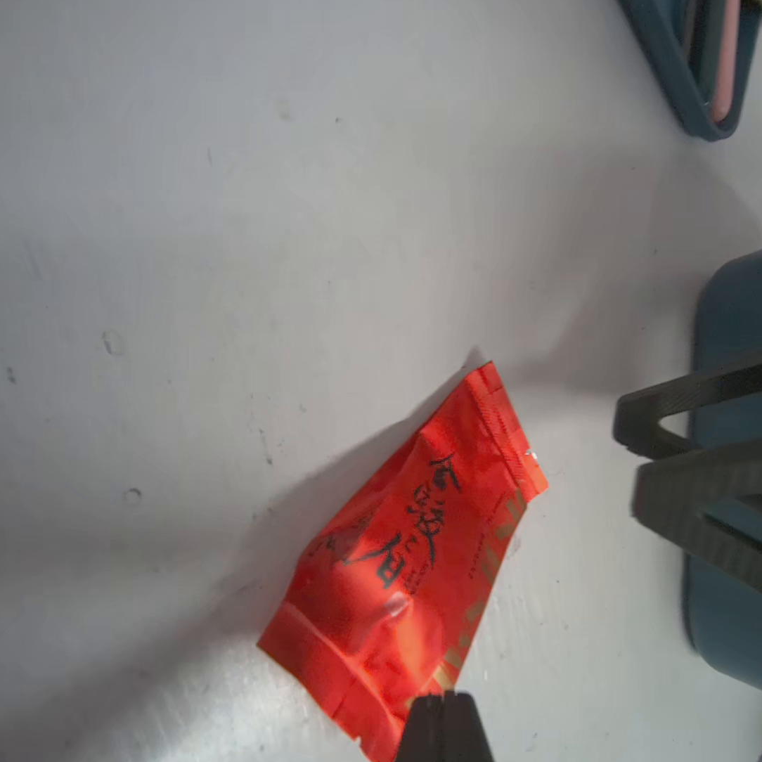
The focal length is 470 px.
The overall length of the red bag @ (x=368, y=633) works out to 10.6 cm.
